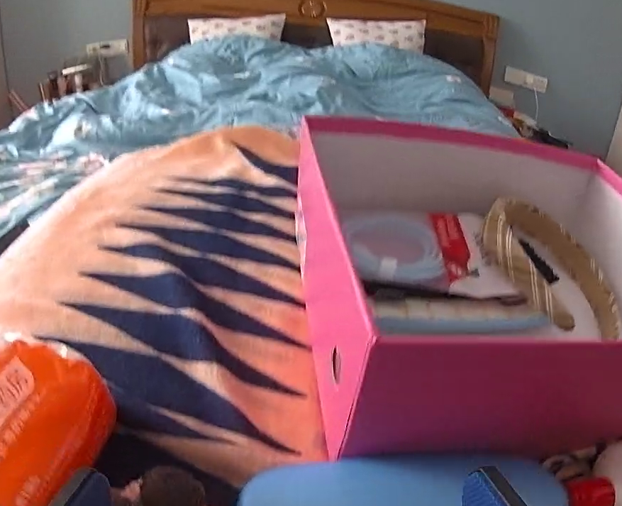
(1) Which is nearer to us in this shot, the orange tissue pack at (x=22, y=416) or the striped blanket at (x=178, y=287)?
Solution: orange tissue pack
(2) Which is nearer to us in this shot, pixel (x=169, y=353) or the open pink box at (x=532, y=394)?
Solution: open pink box at (x=532, y=394)
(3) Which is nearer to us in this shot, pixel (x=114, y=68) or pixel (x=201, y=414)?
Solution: pixel (x=201, y=414)
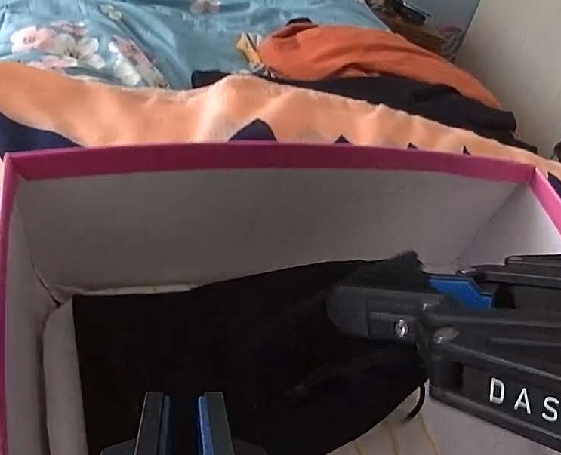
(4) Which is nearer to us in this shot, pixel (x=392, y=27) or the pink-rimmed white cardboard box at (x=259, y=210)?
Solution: pink-rimmed white cardboard box at (x=259, y=210)
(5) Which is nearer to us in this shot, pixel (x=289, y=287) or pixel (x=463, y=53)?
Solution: pixel (x=289, y=287)
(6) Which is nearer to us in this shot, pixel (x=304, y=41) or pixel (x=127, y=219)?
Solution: pixel (x=127, y=219)
